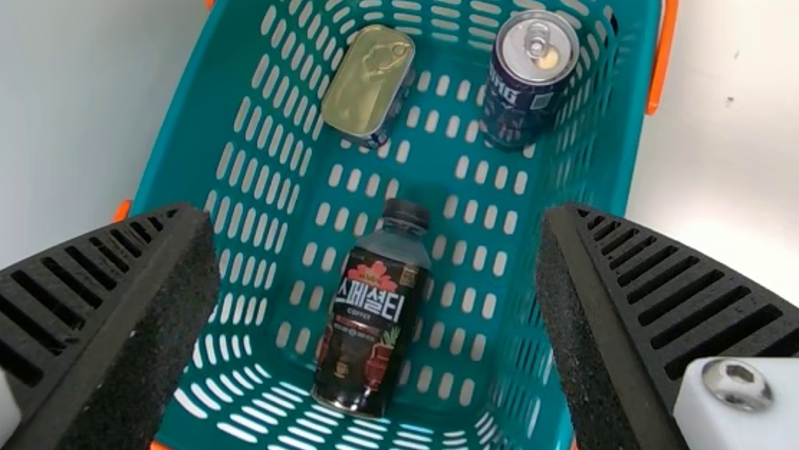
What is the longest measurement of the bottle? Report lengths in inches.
6.4
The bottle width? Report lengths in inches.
2.6
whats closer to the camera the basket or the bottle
basket
